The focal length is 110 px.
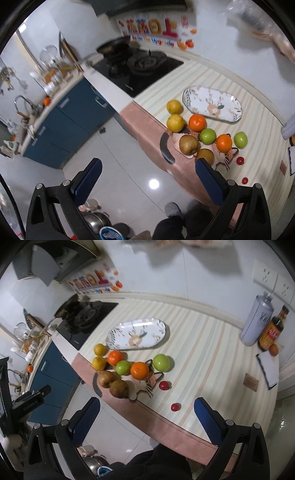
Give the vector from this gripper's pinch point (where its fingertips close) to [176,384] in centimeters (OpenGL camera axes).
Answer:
(9.8, -2.8, -24.0)

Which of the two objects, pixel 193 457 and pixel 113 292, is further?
pixel 113 292

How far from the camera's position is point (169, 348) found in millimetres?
432

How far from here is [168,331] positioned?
466mm

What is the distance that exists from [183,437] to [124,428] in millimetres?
997

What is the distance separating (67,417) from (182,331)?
1.904m

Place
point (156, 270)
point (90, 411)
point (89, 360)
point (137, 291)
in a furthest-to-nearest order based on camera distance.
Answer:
point (137, 291) > point (89, 360) > point (156, 270) > point (90, 411)

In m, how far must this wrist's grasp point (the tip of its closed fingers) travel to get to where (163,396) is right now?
0.252

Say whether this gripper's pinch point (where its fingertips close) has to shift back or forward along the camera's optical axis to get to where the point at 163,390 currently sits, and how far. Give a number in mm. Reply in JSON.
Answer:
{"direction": "forward", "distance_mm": 236}

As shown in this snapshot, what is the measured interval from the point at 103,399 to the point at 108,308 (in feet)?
1.929

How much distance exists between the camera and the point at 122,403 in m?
0.392

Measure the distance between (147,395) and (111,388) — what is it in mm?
124

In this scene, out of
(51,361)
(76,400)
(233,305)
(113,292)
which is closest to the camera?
(233,305)

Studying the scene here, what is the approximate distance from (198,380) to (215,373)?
6.8 centimetres

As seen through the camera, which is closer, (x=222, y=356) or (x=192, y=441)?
(x=192, y=441)

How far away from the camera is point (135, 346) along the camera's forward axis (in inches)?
18.43

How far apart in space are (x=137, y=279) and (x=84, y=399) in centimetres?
152.1

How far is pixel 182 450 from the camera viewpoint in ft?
0.895

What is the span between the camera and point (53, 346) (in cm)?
93.7

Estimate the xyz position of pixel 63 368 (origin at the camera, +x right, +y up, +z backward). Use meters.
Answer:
(-1.053, -0.044, -1.167)

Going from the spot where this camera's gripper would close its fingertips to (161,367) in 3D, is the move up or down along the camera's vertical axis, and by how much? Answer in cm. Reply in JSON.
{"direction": "up", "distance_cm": 2.9}

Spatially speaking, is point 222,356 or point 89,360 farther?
point 89,360

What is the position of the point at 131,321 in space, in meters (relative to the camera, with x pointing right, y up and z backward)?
(-0.072, 0.207, -0.513)

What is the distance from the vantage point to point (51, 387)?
106.6cm

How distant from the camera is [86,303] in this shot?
87.0 centimetres

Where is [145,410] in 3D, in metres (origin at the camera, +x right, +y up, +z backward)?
(-0.006, -0.150, -0.362)

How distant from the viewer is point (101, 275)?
552 mm
